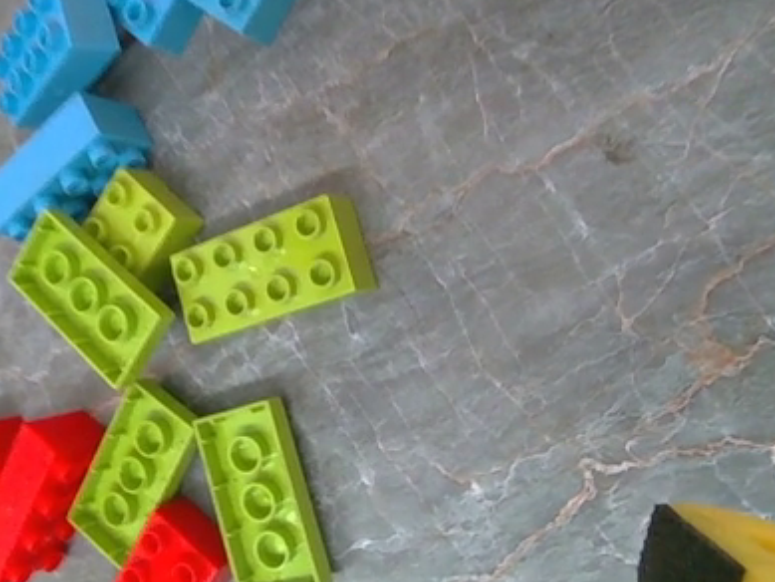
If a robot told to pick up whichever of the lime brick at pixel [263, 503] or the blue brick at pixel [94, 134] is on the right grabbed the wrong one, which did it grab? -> the blue brick
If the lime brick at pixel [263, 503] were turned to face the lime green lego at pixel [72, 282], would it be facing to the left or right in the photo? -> left
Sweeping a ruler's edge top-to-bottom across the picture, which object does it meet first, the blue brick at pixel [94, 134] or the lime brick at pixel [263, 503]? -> the blue brick
